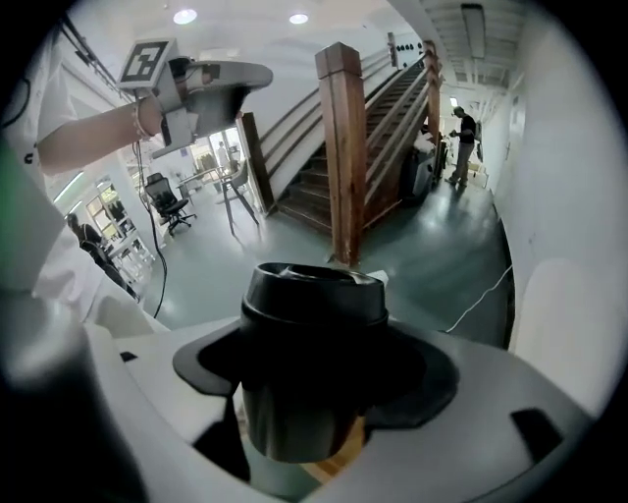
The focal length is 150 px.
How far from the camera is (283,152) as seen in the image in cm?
183.0

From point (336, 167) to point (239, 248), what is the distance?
133.0cm

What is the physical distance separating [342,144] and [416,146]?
146.8 cm

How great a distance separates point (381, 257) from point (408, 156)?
4.249ft

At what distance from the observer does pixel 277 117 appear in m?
1.550

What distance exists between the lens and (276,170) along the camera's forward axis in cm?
188.4

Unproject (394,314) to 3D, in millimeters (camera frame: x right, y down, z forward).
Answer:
(518, 418, 799)

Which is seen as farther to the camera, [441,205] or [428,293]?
[441,205]

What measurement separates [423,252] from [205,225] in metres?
3.030

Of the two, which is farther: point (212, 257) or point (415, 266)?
point (212, 257)

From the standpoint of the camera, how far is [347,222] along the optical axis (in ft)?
2.903

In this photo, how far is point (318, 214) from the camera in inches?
61.88

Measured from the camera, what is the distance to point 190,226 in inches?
91.81

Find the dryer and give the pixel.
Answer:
[311,304]

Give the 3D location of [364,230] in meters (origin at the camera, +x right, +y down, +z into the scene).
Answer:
(0.508, -0.161, 1.359)

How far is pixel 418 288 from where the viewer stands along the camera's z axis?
0.890m

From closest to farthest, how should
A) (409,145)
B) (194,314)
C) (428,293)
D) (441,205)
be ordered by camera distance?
(428,293) → (194,314) → (409,145) → (441,205)

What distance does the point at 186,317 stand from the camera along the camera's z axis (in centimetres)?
96.1
